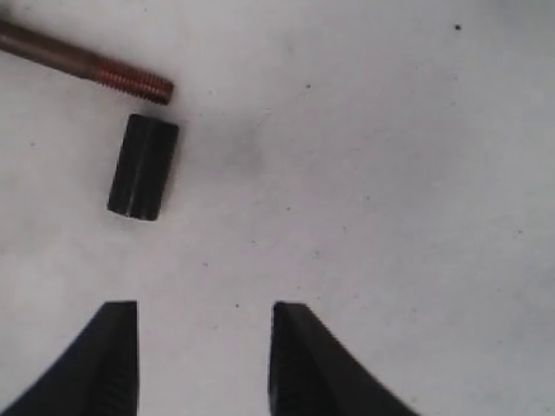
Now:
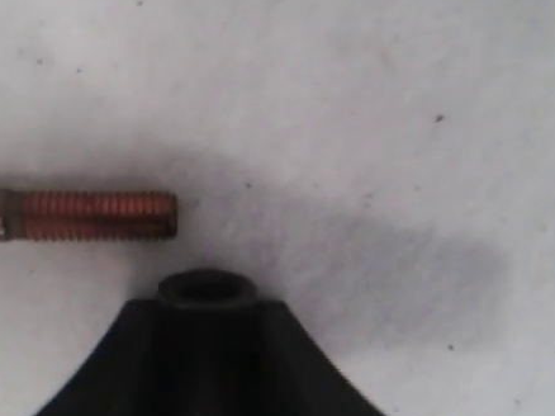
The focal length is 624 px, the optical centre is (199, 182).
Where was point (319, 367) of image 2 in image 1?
on the gripper
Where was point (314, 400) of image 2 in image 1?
on the gripper
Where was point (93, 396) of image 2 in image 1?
on the gripper
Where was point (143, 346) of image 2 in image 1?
on the gripper
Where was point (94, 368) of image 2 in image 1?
on the gripper
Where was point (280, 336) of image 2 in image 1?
on the gripper
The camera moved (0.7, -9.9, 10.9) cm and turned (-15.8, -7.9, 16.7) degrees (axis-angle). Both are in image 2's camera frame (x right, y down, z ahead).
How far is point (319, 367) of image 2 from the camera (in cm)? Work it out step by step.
Match in image 1: it moves with the camera, so can't triangulate
Estimated depth ≈ 9.1 cm
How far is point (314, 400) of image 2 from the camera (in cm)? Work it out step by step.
Match in image 1: it moves with the camera, so can't triangulate
Estimated depth ≈ 8.2 cm
